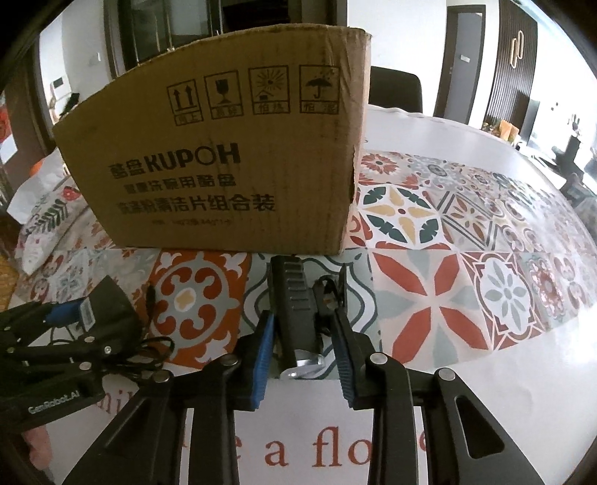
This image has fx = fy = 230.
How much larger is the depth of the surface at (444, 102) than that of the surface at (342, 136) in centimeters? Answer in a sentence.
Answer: Measured from the camera, the surface at (444, 102) sits behind the surface at (342, 136) by 227.4 cm.
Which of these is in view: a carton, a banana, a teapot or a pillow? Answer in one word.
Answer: Carton
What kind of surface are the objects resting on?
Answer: They are on a table with a covering of colourful patterned tiles and a plain white border.
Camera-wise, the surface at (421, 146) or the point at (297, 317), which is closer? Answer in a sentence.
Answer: Of the surface at (421, 146) and the point at (297, 317), nearest the camera position is the point at (297, 317).
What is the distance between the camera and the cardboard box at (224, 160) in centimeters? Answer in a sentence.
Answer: Relative to the camera, the cardboard box at (224, 160) sits at a depth of 11.1 cm.
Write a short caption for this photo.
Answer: Robot gripper reaching toward a dark handheld object
